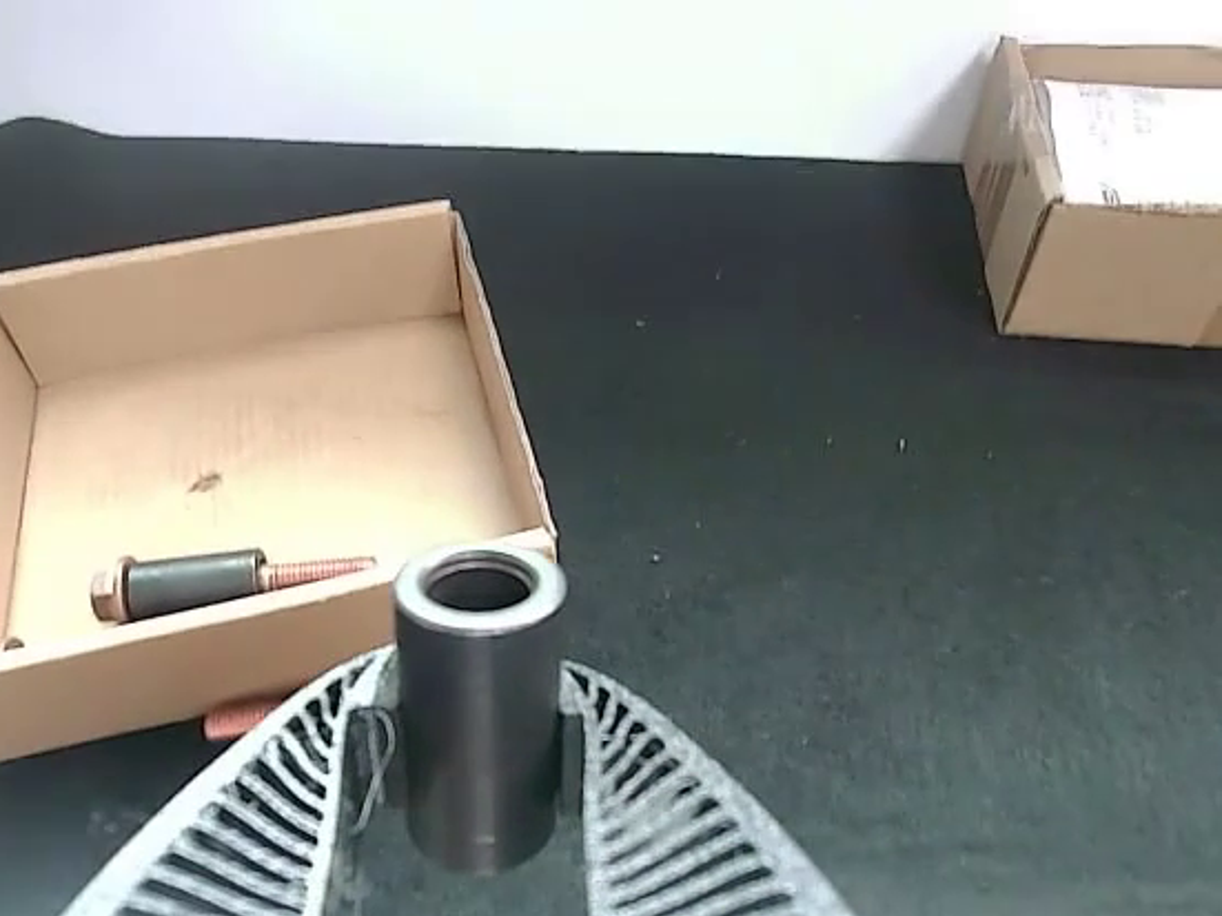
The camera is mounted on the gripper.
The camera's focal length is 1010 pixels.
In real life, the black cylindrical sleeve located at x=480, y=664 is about 0.040 m long.
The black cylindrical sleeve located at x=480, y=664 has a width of 0.018 m.
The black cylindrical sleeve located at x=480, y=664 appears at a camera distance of 0.109 m.
